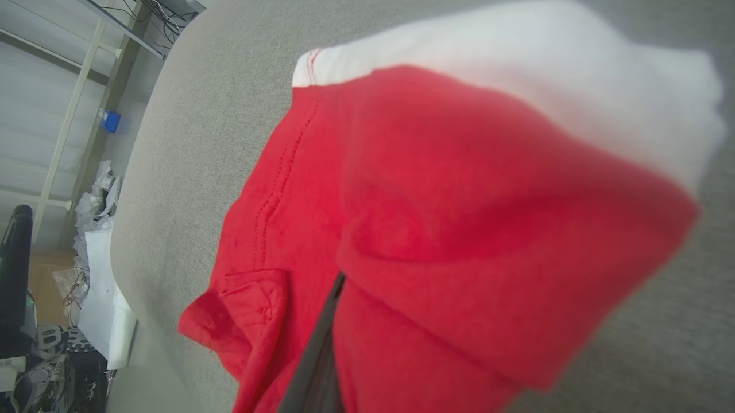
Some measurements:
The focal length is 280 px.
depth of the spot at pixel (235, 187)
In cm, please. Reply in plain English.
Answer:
The z-distance from the camera to the spot at pixel (235, 187) is 24.3 centimeters.
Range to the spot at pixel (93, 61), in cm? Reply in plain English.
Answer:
The spot at pixel (93, 61) sits 154.6 centimeters from the camera.
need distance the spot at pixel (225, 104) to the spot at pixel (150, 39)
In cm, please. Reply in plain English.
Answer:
The spot at pixel (225, 104) and the spot at pixel (150, 39) are 160.9 centimeters apart.
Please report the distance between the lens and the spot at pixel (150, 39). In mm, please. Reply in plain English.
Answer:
Relative to the camera, the spot at pixel (150, 39) sits at a depth of 1384 millimeters.
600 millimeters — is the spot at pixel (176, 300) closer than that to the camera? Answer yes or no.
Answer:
Yes.
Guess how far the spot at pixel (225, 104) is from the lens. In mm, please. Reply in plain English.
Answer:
Seen from the camera, the spot at pixel (225, 104) lies at a depth of 302 millimeters.
